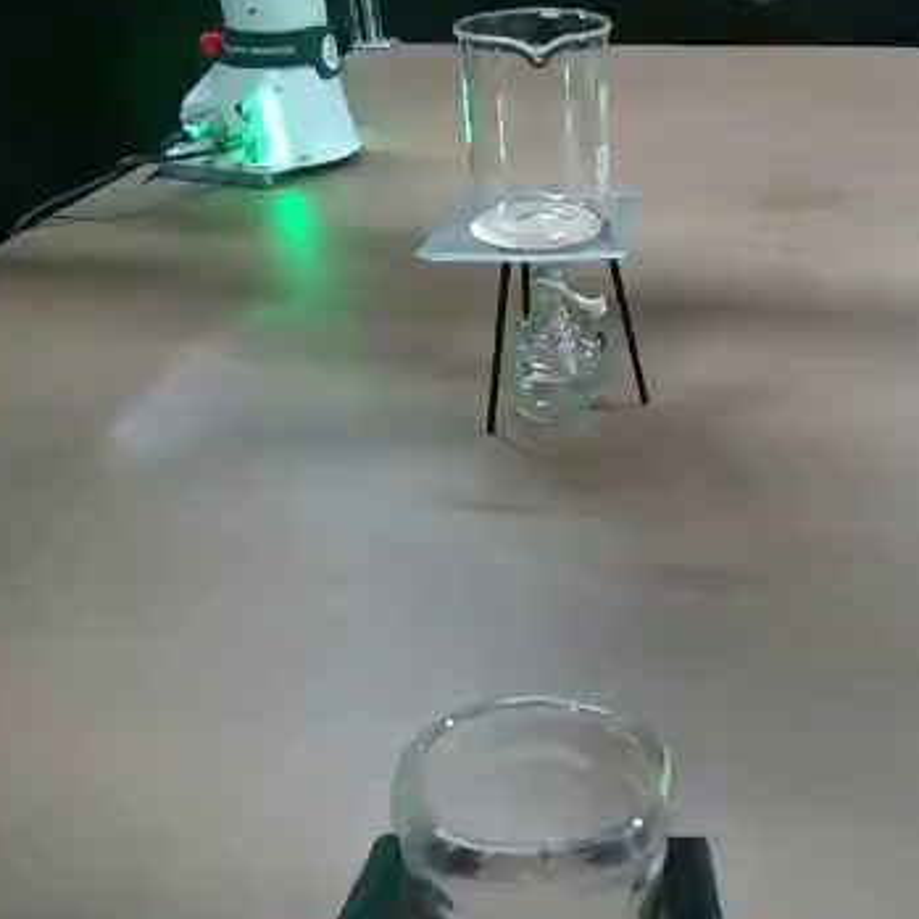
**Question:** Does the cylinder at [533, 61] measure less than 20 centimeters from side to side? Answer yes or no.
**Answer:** Yes.

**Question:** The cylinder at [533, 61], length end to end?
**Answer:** ~13.6 centimeters.

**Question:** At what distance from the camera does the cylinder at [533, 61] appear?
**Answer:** ~55.9 centimeters.

